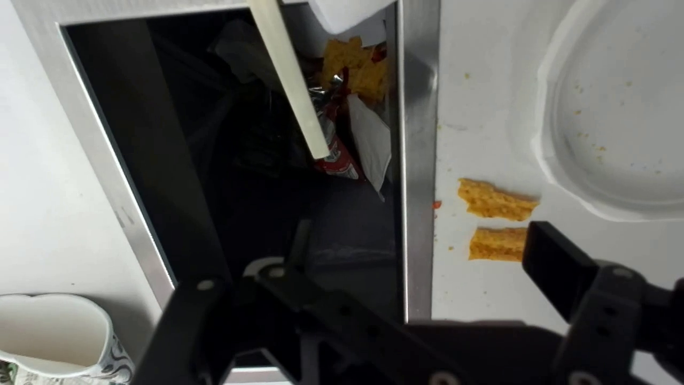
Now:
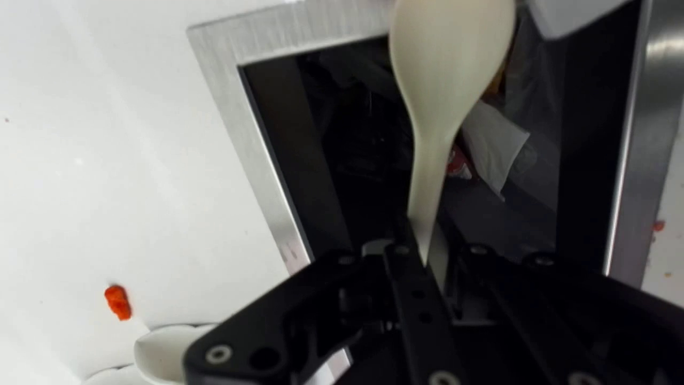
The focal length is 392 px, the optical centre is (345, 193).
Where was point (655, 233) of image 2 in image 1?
[436, 211]
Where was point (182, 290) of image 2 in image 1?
[15, 253]
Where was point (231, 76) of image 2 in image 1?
[53, 34]
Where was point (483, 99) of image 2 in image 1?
[366, 104]
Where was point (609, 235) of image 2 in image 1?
[401, 210]
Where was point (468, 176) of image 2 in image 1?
[355, 176]
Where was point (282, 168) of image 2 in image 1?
[114, 131]
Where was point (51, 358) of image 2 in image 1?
out of view
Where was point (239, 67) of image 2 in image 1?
[61, 26]
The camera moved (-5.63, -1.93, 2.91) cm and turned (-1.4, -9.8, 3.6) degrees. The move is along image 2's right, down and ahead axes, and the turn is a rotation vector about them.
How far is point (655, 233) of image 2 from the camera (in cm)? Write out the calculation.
Match in image 1: (436, 211)
Lens distortion: small
Without the rotation = (436, 211) rotated by (1.4, 9.8, -3.6) degrees = (511, 194)
Shift in x = 511 − 655 = -144 px
Pixels from centre = 511 − 345 = 166 px
Depth = (focal length × move right − pixels from centre × move ahead) / shift = (392 × (-5.63) − 166 × 2.91) / (-144) = (-2206.96 − 483.06) / (-144) = -2690.02 / (-144) = 18.7 cm
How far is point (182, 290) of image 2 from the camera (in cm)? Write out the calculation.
Match in image 1: (15, 253)
Lens distortion: small
Without the rotation = (15, 253) rotated by (1.4, 9.8, -3.6) degrees = (120, 253)
Shift in x = 120 − 182 = -62 px
Pixels from centre = 120 − 345 = -225 px
Depth = (focal length × move right − pixels from centre × move ahead) / shift = (392 × (-5.63) − (-225) × 2.91) / (-62) = (-2206.96 − (-654.75)) / (-62) = -1552.21 / (-62) = 25.0 cm
